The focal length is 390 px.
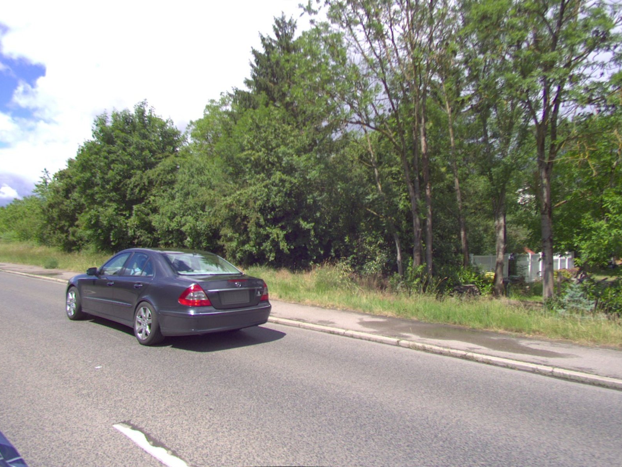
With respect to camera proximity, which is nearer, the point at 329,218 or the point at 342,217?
the point at 329,218

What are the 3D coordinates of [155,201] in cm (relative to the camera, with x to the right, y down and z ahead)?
(-909, -182, 2217)

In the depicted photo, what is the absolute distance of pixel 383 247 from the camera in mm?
16194

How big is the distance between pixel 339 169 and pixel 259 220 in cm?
393

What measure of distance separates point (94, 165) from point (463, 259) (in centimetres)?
2151

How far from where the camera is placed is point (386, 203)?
53.5 feet

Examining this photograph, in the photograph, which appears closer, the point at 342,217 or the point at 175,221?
the point at 342,217

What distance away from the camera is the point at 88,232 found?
927 inches

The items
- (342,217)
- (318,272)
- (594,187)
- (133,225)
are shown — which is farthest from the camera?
(133,225)

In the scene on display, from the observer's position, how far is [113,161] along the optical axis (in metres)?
23.3

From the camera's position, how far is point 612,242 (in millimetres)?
15854

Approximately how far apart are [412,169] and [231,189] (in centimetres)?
770

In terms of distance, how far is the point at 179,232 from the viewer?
2211 cm

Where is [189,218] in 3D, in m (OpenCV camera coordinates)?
(-6.55, -0.76, 20.50)

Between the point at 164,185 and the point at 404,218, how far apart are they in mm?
15134

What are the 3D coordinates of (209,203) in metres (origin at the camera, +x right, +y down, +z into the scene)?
(-5.10, -1.45, 19.26)

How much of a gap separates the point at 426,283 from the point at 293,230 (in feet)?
19.1

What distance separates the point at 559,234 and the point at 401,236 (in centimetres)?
1045

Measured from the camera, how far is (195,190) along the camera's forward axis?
20.4 m

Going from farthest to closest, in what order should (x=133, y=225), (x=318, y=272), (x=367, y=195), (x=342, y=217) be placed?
(x=133, y=225) > (x=342, y=217) > (x=367, y=195) > (x=318, y=272)

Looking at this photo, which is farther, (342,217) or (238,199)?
(342,217)

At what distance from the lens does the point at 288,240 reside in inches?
658

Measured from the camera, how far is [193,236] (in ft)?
67.2
